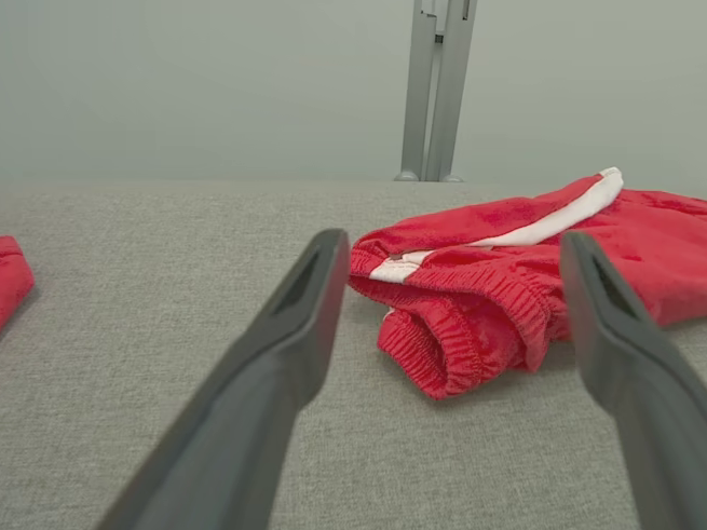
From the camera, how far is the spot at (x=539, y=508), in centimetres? It's 21.2 cm away.
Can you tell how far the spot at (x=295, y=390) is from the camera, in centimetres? Close to 8.1 cm.
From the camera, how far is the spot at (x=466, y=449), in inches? Approximately 9.2 in.
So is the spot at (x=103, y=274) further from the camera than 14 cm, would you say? yes
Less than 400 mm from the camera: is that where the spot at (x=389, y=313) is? yes
